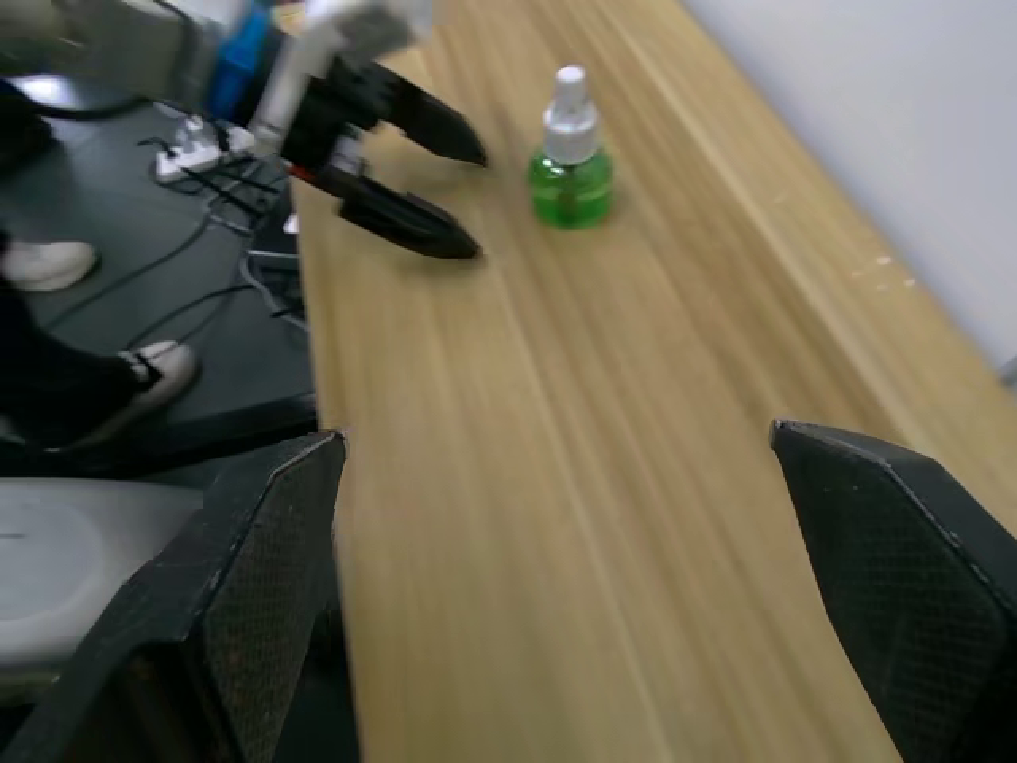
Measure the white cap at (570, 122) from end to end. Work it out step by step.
Actual span ≈ 4.8 cm
Endpoints: (568, 67), (573, 164)
Span in pixels = √((573 − 568)² + (164 − 67)²) = 97 px
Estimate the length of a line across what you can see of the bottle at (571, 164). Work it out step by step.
Actual span ≈ 8.4 cm
Endpoints: (571, 67), (571, 228)
Span in pixels = 228 − 67 = 161 px
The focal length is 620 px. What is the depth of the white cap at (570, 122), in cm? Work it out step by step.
Depth = focal length × actual span / span in pixels = 620 × 4.8 / 97 = 30.7 cm
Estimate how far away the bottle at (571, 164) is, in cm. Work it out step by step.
Depth = focal length × actual span / span in pixels = 620 × 8.4 / 161 = 32.3 cm
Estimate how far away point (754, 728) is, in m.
0.223
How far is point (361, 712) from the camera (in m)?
0.243
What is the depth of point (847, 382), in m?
0.296
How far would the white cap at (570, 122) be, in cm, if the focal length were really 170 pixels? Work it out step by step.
Depth = focal length × actual span / span in pixels = 170 × 4.8 / 97 = 8.4 cm
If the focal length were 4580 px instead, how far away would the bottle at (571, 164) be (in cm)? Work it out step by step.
Depth = focal length × actual span / span in pixels = 4580 × 8.4 / 161 = 239.0 cm
